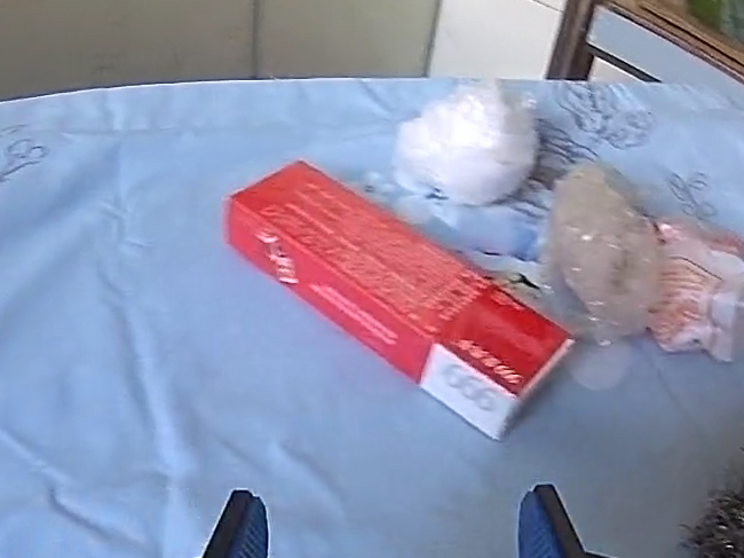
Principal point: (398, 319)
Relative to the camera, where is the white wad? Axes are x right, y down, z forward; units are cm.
(3.2, -8.2, 29.9)

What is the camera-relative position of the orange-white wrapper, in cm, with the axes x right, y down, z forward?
(11.8, -1.6, 25.4)

